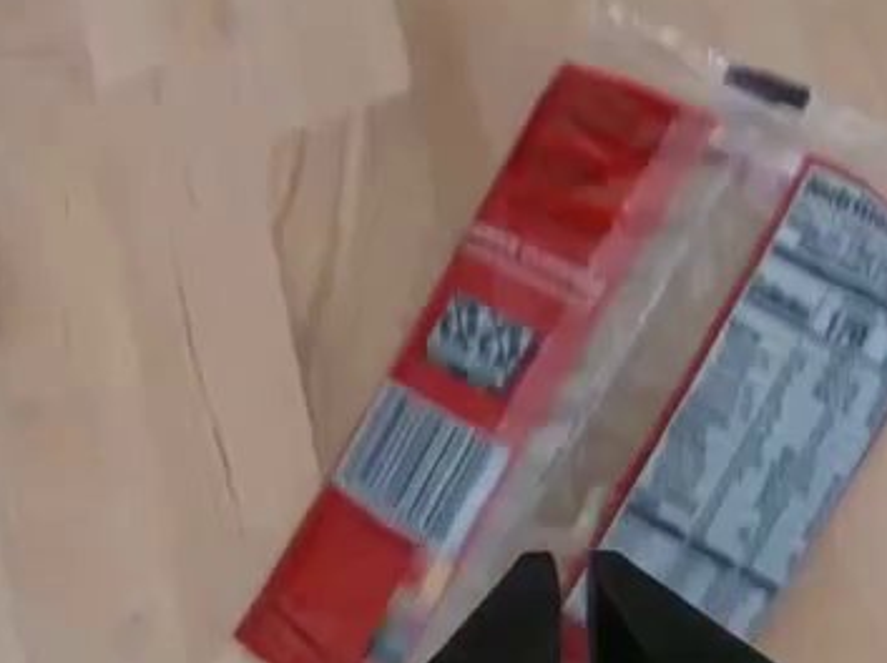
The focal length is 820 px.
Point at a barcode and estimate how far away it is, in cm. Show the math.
Pixel: (420, 470)
Endpoints: (358, 434), (481, 504)
Size in pixels = √((481 - 358)² + (504 - 434)²) = 142 px
Physical size ≈ 3.6 cm
Distance from the camera = focal length · physical size / size in pixels = 820 · 3.6 / 142 = 20.8 cm
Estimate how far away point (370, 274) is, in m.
0.207
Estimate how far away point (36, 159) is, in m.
0.237
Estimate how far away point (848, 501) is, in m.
0.178
